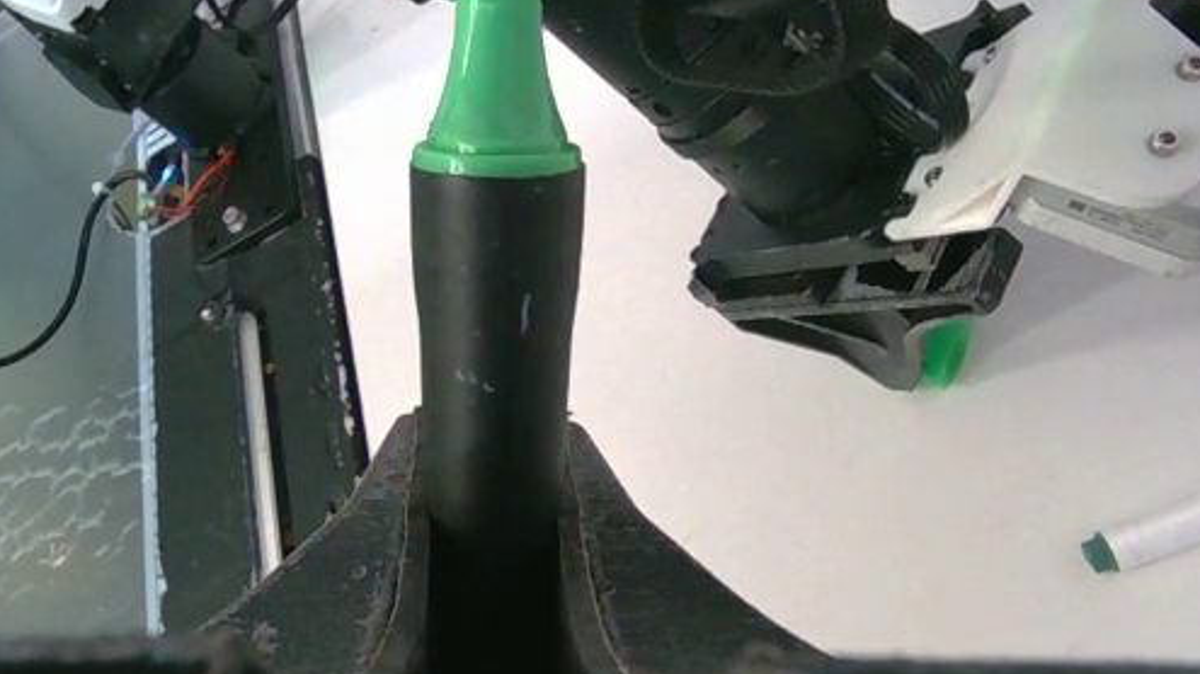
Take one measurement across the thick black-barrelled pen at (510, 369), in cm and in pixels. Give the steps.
Physical size ≈ 1.4 cm
Edge pixels: (423, 369), (568, 369)
Size in the image = 568 - 423 = 145 px
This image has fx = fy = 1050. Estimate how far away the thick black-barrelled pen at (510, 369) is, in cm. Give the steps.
Distance from the camera = focal length * physical size / size in the image = 1050 * 1.4 / 145 = 10.1 cm
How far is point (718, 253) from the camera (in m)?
0.314
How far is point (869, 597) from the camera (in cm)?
34.8
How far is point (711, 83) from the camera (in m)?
0.246
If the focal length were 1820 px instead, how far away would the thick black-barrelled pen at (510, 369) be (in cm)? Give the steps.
Distance from the camera = focal length * physical size / size in the image = 1820 * 1.4 / 145 = 17.6 cm
